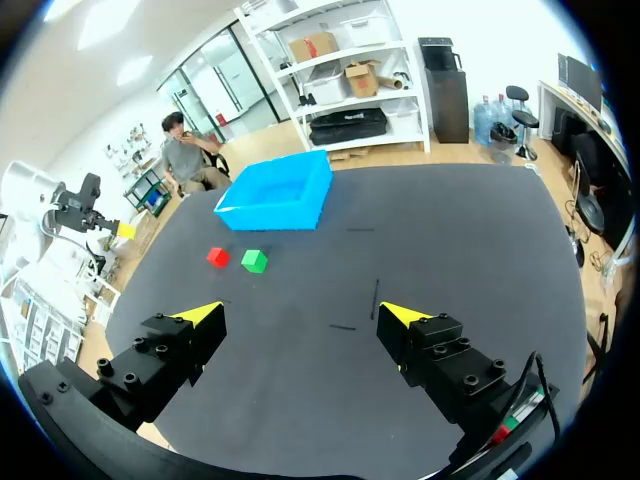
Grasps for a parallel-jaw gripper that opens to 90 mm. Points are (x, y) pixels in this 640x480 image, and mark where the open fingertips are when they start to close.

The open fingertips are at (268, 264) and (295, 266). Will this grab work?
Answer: No

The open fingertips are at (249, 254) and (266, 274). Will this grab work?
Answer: Yes

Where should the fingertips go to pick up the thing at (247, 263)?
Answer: [[244, 281], [266, 246]]

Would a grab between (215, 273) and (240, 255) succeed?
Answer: No

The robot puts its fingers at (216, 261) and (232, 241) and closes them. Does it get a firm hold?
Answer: No

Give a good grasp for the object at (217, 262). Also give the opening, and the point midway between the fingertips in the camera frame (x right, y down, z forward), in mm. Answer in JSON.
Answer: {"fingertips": [[212, 269], [229, 249]], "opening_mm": 58, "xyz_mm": [-188, 56, 422]}

